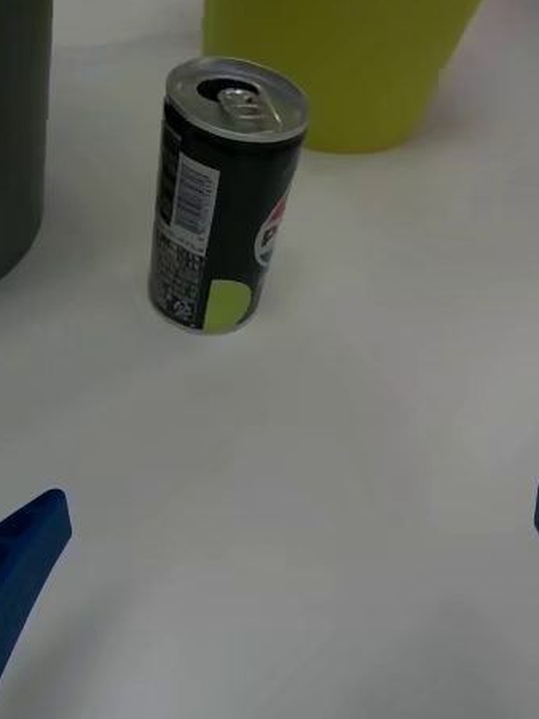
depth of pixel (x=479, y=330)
Roughly 31.8 centimeters

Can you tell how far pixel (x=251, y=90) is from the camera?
Roughly 22.9 centimeters

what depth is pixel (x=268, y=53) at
Roughly 35.3 centimeters

